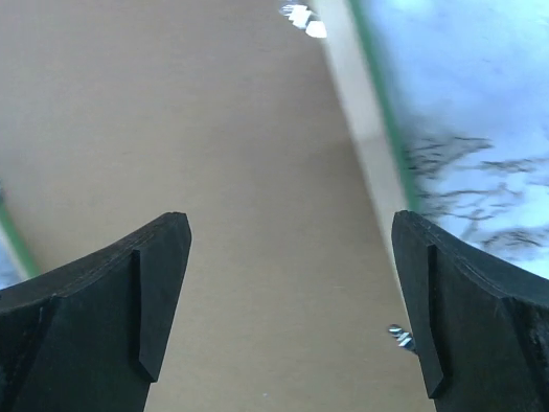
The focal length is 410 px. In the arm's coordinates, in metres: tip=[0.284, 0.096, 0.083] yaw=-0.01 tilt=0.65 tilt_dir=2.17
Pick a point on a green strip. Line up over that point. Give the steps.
Green strip: pixel (370, 45)
Spot straight below the gripper: (349, 160)
Offset right in the image ≈ 0.009 m
Offset up in the image ≈ 0.057 m
Image right, in the arm's axes = (cos(yaw), sin(yaw)) = (cos(-0.01), sin(-0.01)) = (1.000, -0.010)
Image up, in the arm's axes = (-sin(yaw), cos(yaw)) = (0.010, 1.000)
Move = offset right × image right + offset up × image up = 0.009 × (1.000, -0.010) + 0.057 × (0.010, 1.000) = (0.010, 0.057) m
New position = tip + move = (0.284, 0.096) + (0.010, 0.057) = (0.294, 0.153) m
Length of the move = √(0.010² + 0.057²) = 0.058 m
Lined up already (within 0.02 m)? 0.058 ≥ 0.02, so no
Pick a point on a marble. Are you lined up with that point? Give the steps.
Marble: pixel (503, 18)
Spot straight below the gripper: (349, 160)
Offset right in the image ≈ 0.062 m
Offset up in the image ≈ 0.069 m
Image right, in the arm's axes = (cos(yaw), sin(yaw)) = (cos(-0.01), sin(-0.01)) = (1.000, -0.010)
Image up, in the arm's axes = (-sin(yaw), cos(yaw)) = (0.010, 1.000)
Move = offset right × image right + offset up × image up = 0.062 × (1.000, -0.010) + 0.069 × (0.010, 1.000) = (0.063, 0.068) m
New position = tip + move = (0.284, 0.096) + (0.063, 0.068) = (0.347, 0.164) m
Length of the move = √(0.063² + 0.068²) = 0.093 m
Lined up (within 0.02 m)? 0.093 ≥ 0.02, so no
